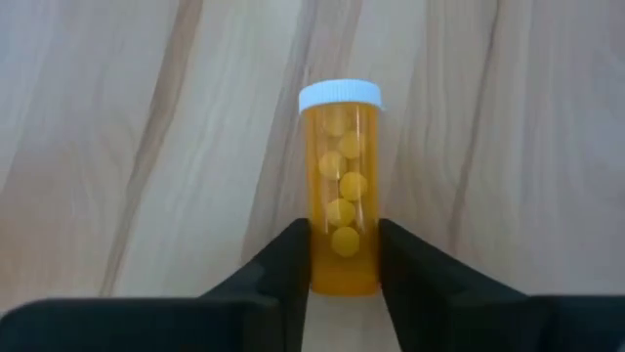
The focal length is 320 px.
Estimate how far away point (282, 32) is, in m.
0.117
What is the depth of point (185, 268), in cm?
11.1
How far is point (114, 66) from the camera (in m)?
0.119
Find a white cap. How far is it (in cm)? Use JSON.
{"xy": [335, 91], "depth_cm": 9.2}
